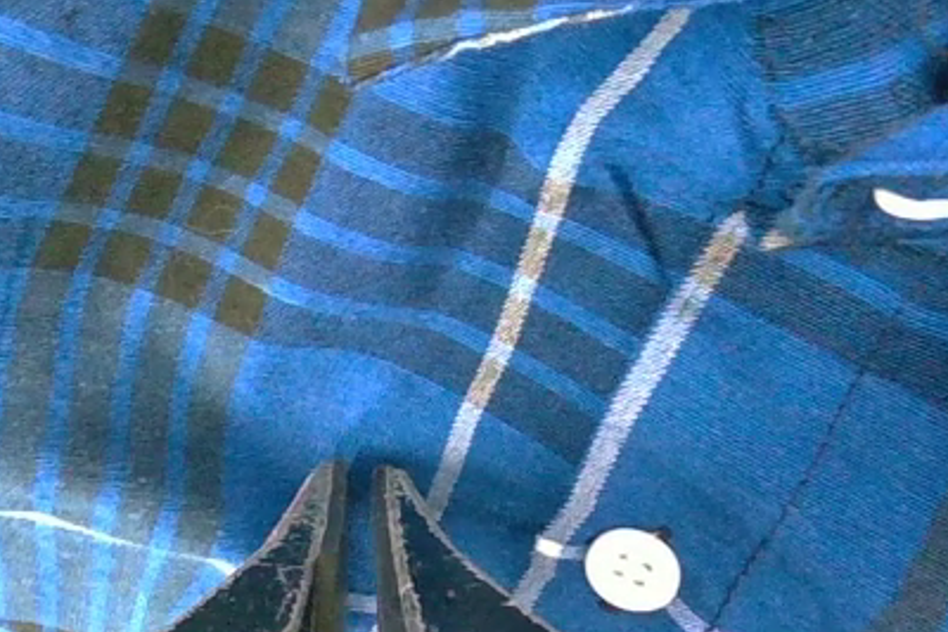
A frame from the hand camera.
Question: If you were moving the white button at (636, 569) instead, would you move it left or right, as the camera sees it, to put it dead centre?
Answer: left

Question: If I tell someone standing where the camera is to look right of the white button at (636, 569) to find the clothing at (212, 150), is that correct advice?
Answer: no

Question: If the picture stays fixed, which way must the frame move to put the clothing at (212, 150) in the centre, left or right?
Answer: left

